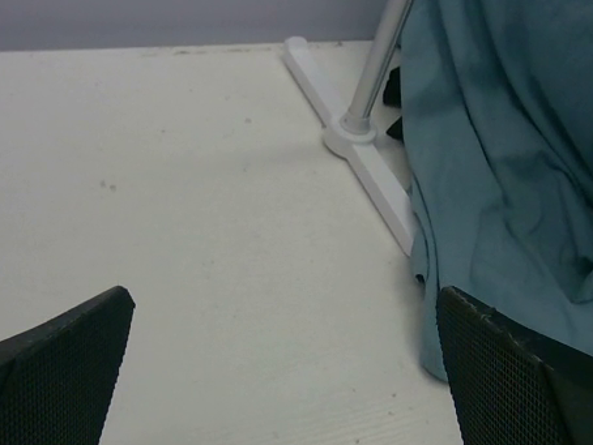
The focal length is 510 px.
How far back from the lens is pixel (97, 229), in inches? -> 18.2 in.
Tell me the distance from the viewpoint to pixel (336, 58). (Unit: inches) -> 28.5 in.
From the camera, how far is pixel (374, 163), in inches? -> 21.9 in.
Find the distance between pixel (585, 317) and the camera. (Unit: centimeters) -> 44.7 cm.
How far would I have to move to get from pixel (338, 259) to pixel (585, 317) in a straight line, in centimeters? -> 22.9 cm.
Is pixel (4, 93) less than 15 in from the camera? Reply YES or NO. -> NO.
